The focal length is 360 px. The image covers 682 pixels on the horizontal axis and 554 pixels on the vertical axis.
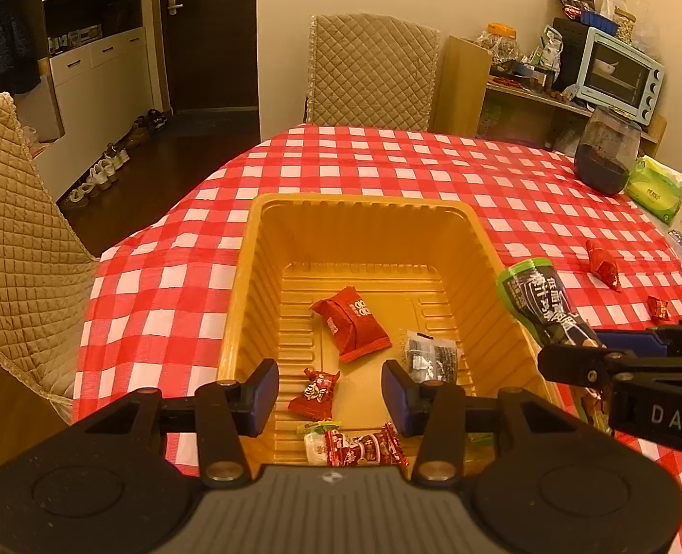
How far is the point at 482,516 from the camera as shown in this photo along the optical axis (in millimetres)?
46

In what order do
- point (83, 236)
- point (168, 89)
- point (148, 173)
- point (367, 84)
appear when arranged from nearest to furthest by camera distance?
point (367, 84), point (83, 236), point (148, 173), point (168, 89)

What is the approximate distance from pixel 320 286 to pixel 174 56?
10.355 ft

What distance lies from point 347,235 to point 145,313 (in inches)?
8.11

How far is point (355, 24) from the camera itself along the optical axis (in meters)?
0.949

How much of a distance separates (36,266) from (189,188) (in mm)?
1366

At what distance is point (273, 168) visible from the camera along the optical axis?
0.500 metres

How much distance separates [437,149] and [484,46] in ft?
2.722

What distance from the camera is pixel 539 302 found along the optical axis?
0.171 metres

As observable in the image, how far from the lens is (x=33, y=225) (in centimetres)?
58.4

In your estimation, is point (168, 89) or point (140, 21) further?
point (168, 89)

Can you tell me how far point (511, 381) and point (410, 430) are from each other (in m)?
0.173

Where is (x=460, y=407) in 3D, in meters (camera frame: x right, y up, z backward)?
(0.031, -0.033, -0.085)

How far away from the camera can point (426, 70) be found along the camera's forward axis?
1052mm

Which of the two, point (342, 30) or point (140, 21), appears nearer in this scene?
point (342, 30)

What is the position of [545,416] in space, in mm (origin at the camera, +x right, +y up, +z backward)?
(53, -36, -77)

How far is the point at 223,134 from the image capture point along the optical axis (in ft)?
7.949

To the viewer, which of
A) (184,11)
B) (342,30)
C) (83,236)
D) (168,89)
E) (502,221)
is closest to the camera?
(502,221)

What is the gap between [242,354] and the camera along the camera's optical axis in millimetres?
212

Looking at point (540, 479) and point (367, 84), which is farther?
point (367, 84)

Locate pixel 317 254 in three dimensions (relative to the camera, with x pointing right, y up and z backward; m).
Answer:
(-0.023, 0.022, -0.353)

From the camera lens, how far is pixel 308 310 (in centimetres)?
31.4

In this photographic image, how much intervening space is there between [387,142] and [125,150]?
2325 mm
